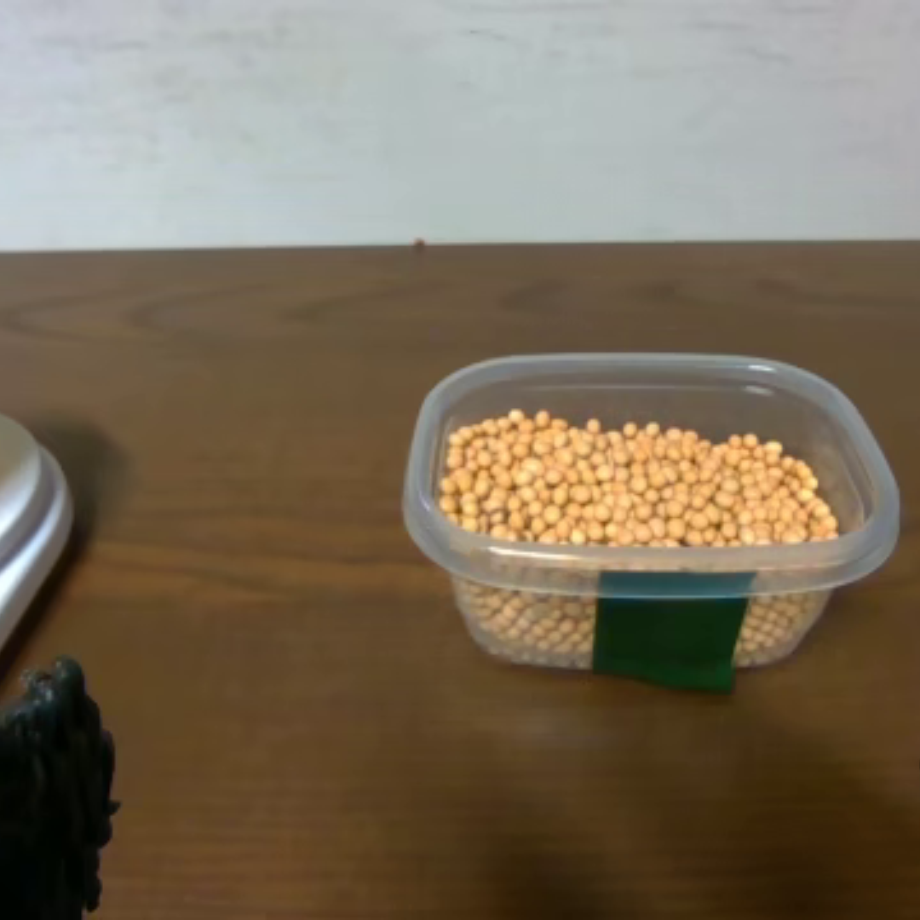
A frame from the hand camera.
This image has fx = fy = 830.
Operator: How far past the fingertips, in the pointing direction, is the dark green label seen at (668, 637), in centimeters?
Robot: 15.5 cm.
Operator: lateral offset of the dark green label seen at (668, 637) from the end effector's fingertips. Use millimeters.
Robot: 54 mm right.
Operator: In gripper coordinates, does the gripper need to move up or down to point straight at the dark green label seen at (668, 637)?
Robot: Down.
